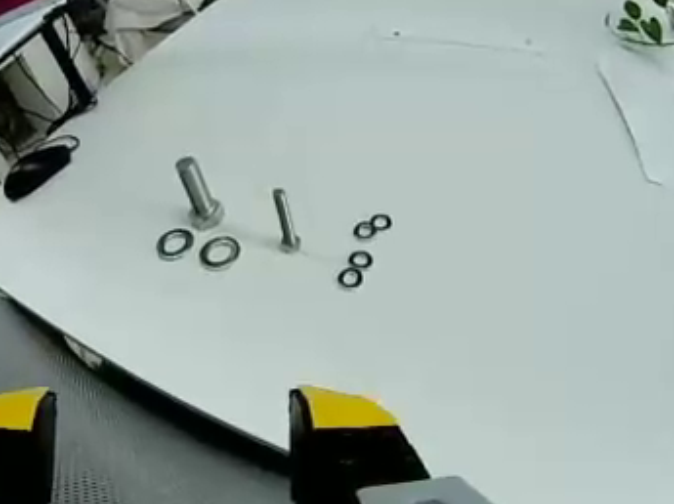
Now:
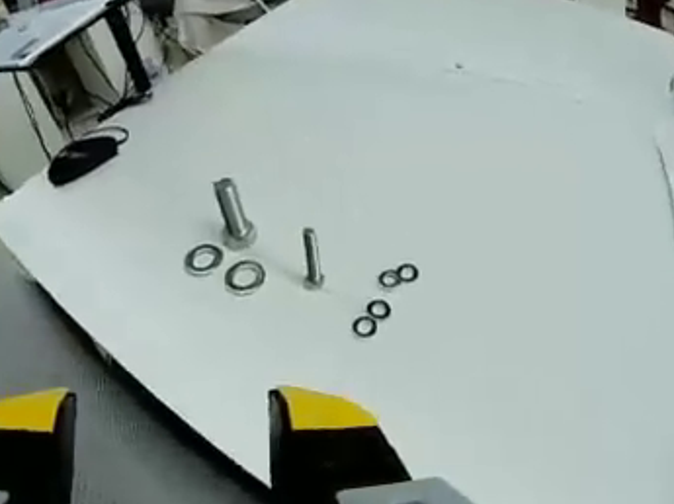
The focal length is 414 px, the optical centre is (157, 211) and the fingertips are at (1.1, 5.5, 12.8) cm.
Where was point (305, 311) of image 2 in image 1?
[285, 275]
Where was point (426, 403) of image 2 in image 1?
[425, 342]
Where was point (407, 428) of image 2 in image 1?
[411, 370]
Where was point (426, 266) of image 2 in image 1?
[398, 214]
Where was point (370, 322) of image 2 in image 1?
[355, 272]
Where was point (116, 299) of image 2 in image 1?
[90, 296]
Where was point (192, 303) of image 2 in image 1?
[169, 287]
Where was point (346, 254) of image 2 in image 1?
[318, 213]
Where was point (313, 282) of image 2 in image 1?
[289, 245]
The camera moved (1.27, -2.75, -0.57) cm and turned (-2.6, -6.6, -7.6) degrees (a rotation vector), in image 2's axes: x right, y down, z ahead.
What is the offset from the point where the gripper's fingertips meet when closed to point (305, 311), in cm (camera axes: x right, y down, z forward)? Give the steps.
Same point in image 1: (285, 275)
Lens distortion: too large to triangulate
Estimated depth ≈ 30.2 cm
Right of the camera ≈ 11.5 cm
Down from the camera ≈ 7.8 cm
From the fingertips = (right, down, depth) − fingertips = (11.5, 7.8, 30.2) − (1.1, 5.5, 12.8) = (10.4, 2.3, 17.4) cm
Would the fingertips close on that exact spot? no
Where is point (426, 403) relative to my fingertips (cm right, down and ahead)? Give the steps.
Same point in image 1: (425, 342)
Lens distortion: too large to triangulate
Estimated depth ≈ 20.9 cm
Right of the camera ≈ 17.8 cm
Down from the camera ≈ 12.7 cm
From the fingertips = (right, down, depth) − fingertips = (17.8, 12.7, 20.9) − (1.1, 5.5, 12.8) = (16.7, 7.2, 8.1) cm
Would the fingertips close on that exact spot? no
